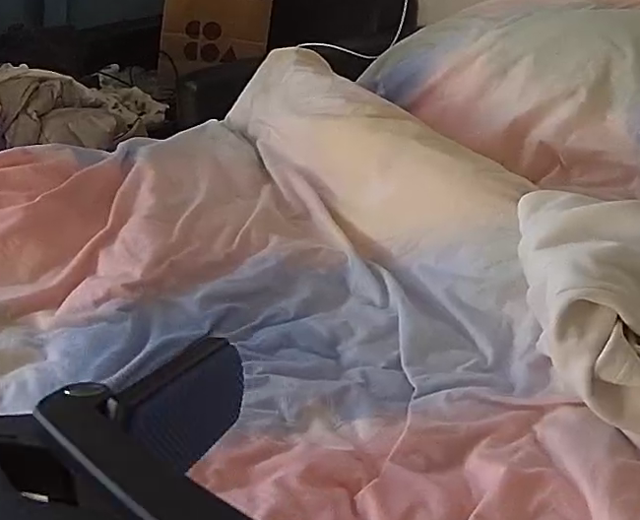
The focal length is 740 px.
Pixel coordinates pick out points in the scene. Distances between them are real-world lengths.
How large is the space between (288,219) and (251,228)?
0.178 feet

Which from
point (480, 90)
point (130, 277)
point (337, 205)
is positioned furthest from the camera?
point (480, 90)

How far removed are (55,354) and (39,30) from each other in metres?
1.383

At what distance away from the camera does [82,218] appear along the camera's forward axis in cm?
82.9

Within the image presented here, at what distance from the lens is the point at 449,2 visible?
184.5cm

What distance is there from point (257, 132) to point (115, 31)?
1.151 m

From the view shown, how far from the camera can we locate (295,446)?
552 millimetres

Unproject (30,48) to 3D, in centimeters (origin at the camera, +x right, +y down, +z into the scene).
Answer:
(-69.6, -46.0, 157.8)

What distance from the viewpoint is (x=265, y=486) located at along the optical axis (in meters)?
0.513

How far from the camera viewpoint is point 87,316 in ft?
2.189

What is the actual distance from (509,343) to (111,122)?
1.145m

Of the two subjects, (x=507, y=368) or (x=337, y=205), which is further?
(x=337, y=205)

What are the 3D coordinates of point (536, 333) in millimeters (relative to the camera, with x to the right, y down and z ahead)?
(183, 65, 613)

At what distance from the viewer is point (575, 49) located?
2.969 feet

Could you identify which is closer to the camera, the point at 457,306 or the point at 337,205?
the point at 457,306

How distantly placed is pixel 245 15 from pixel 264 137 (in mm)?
1003

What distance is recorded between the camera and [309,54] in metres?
1.147

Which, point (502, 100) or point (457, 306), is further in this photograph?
point (502, 100)

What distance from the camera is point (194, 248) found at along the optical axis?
2.609ft

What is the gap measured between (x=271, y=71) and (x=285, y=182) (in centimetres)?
25.0

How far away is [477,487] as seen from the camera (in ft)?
1.645

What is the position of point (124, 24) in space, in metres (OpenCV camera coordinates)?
(-0.584, -0.651, 1.997)

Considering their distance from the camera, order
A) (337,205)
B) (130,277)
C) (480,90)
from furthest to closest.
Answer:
(480,90), (337,205), (130,277)
